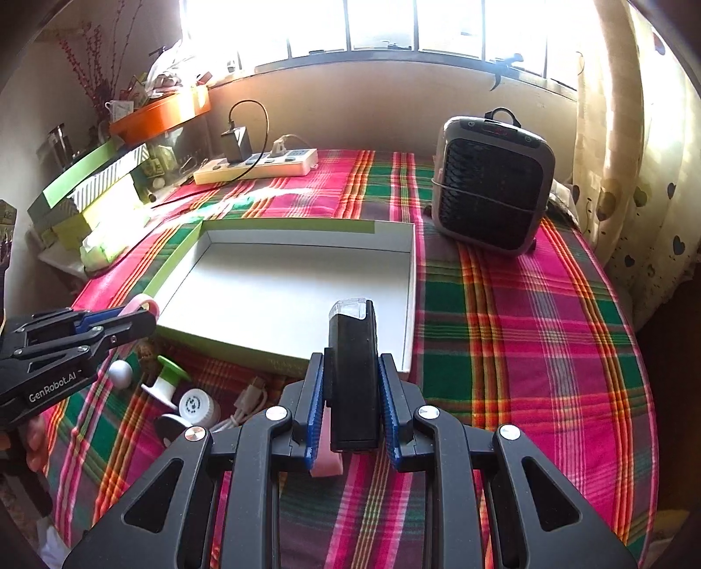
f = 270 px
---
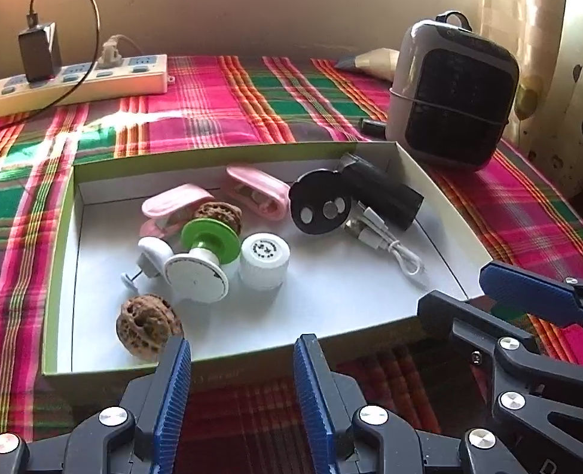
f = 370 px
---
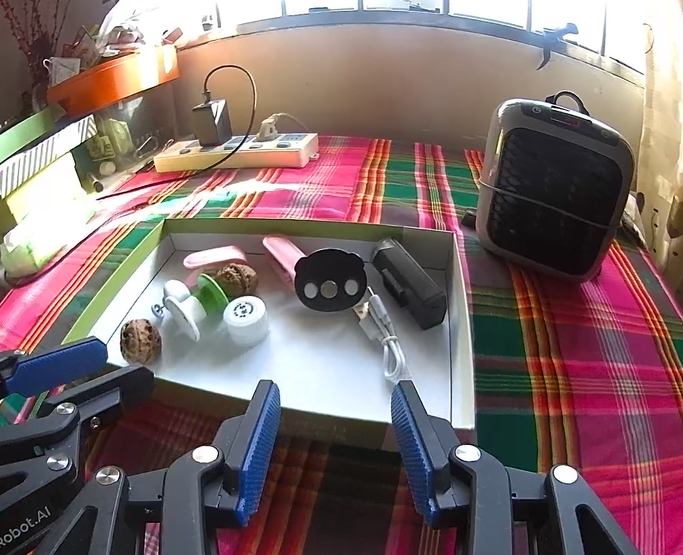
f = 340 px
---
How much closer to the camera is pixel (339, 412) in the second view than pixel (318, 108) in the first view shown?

16.5 in.

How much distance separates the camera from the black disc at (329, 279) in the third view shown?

About 8.6 in.

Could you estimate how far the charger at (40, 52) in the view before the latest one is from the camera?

About 12.0 in.

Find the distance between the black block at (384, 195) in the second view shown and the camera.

About 9.8 in.

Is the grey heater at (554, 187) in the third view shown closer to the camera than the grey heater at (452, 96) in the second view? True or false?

True.

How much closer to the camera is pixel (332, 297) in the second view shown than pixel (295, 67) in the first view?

8.9 in.

